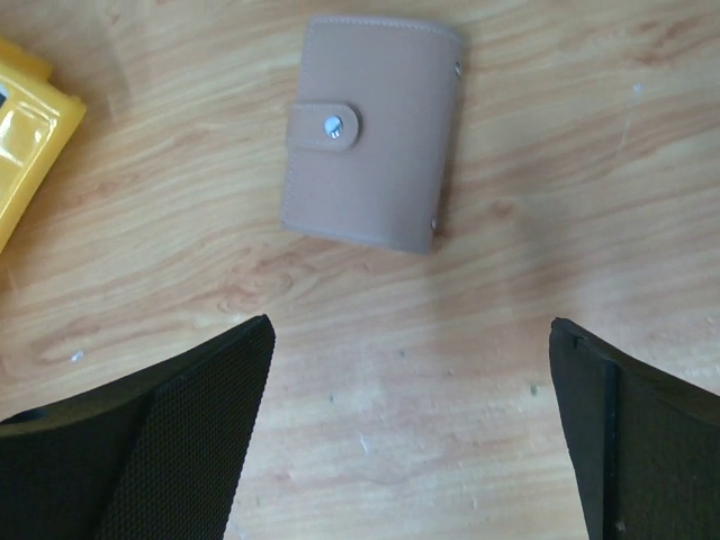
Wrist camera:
How much more must the gripper move forward for its fingers to be level with the silver stud seen at <333, 123> in inches? Leave out the unit.
4.5
Fingertips to the card holder seen at <379, 73>: how far in inches? Leave out the unit.
5.2
Should the hand be moved left or right to match up with the silver stud seen at <333, 123>?
left
